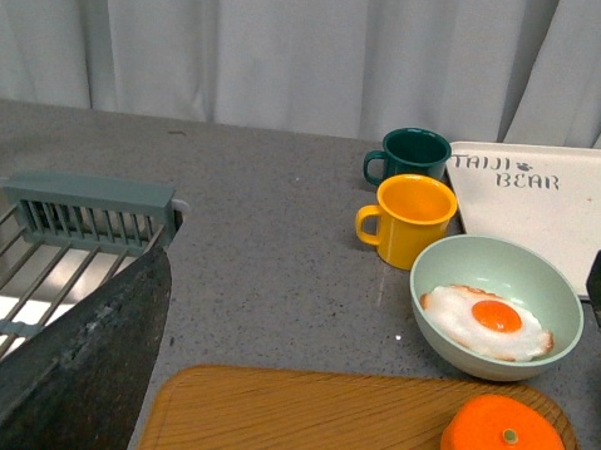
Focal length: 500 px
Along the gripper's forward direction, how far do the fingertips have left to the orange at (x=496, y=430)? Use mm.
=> 96 mm
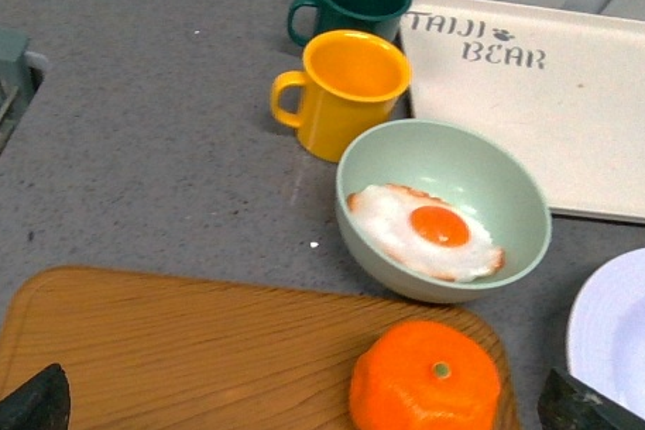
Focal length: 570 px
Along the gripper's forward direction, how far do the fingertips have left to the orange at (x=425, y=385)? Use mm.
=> 122 mm
